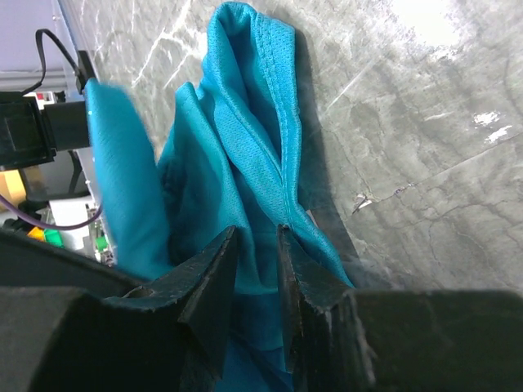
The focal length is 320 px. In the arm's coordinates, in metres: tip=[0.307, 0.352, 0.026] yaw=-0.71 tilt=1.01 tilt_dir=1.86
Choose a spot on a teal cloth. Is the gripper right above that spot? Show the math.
Teal cloth: pixel (227, 169)
Going straight down, the gripper lands at: (256, 234)
Error right in the image ≈ -0.015 m
Error up in the image ≈ 0.028 m
Image right, in the arm's axes = (cos(yaw), sin(yaw)) = (cos(-0.71), sin(-0.71)) = (0.758, -0.652)
Image up, in the arm's axes = (-sin(yaw), cos(yaw)) = (0.652, 0.758)
Move = error right * image right + error up * image up = -0.015 * (0.758, -0.652) + 0.028 * (0.652, 0.758) = (0.007, 0.031) m
Target = tip + move = (0.307, 0.352) + (0.007, 0.031) = (0.314, 0.383) m
Length of the move = sqrt(0.007^2 + 0.031^2) = 0.032 m
Lined up (within 0.02 m)? 0.032 >= 0.02, so no
